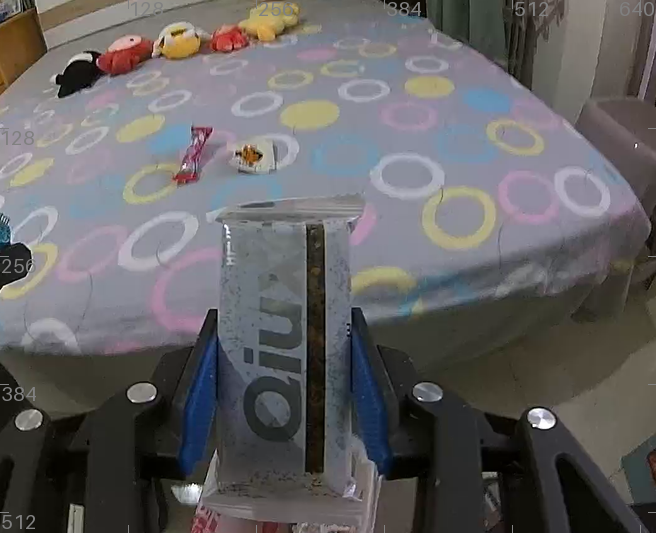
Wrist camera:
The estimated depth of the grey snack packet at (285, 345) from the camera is 10.5 centimeters.
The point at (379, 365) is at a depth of 9.4 centimeters.
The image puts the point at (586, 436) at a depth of 64.9 centimeters.
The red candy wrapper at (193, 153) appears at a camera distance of 56.9 centimeters.
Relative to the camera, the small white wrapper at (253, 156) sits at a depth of 57.3 centimeters.
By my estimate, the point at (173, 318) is 39.3 centimeters from the camera.
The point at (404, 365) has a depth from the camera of 9.4 centimeters.
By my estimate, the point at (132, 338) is 38.9 centimeters from the camera.
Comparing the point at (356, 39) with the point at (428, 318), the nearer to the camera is the point at (428, 318).
